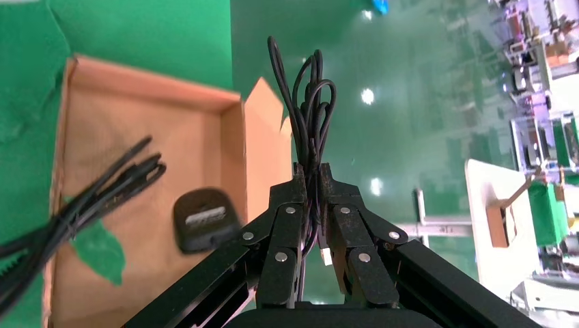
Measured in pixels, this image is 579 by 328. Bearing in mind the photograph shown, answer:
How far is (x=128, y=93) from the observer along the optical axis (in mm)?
311

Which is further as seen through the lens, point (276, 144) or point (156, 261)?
point (276, 144)

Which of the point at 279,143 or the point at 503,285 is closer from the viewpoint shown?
the point at 279,143

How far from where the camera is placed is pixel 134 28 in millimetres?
337

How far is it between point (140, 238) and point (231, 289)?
0.866ft

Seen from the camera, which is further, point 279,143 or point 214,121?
point 279,143

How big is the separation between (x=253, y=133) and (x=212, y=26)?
15.6 centimetres

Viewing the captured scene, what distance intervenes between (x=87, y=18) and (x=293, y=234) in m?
0.35

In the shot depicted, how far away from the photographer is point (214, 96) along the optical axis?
33.6 cm

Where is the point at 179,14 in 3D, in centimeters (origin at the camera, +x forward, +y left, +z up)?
(37.8, 14.2, 19.5)

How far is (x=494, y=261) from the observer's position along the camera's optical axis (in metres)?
1.17

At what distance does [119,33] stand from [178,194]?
18.9 cm

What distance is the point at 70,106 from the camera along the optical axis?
282mm

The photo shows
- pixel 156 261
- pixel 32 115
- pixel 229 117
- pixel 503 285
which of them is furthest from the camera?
pixel 503 285

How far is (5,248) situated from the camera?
0.21m

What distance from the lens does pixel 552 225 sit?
274.1 centimetres

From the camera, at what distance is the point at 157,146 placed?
1.091 feet

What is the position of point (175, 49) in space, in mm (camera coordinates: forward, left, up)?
(367, 144, 146)

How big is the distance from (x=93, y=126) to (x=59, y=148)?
40 millimetres

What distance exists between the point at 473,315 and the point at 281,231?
0.190 ft

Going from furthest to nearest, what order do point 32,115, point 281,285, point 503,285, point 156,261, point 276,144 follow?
point 503,285 > point 276,144 > point 156,261 > point 32,115 > point 281,285

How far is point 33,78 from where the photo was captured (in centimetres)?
26.8

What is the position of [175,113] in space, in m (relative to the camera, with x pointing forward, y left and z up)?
(0.352, 0.137, 0.064)
